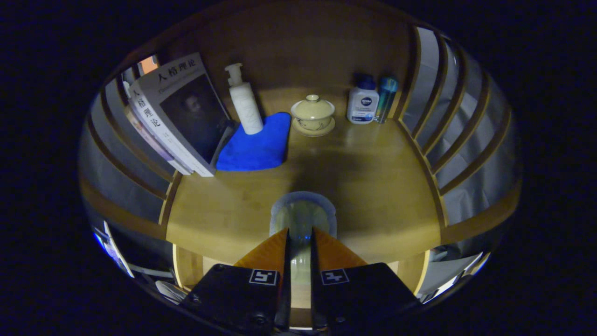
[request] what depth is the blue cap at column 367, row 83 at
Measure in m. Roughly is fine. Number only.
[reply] 0.22
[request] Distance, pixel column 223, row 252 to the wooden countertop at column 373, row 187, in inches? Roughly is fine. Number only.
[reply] 11
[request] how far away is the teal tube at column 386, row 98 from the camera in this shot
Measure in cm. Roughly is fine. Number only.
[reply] 25
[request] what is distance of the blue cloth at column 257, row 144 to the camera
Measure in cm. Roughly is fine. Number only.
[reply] 29
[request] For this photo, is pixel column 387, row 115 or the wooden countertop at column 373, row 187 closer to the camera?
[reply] wooden countertop at column 373, row 187
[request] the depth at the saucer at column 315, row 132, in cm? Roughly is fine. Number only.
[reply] 29
